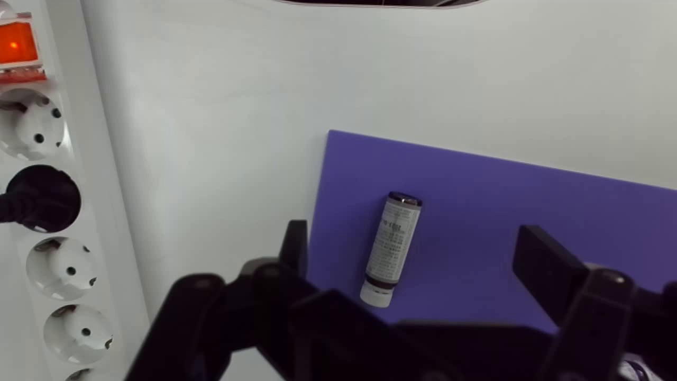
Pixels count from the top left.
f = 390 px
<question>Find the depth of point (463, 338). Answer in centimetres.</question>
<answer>~9.2 cm</answer>
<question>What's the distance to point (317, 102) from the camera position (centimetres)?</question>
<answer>~26.3 cm</answer>
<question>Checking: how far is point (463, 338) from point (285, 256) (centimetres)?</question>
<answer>~6.1 cm</answer>
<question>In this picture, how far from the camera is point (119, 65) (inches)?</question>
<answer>~9.8 in</answer>
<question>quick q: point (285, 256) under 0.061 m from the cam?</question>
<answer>no</answer>
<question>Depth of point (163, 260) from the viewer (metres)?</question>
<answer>~0.273 m</answer>
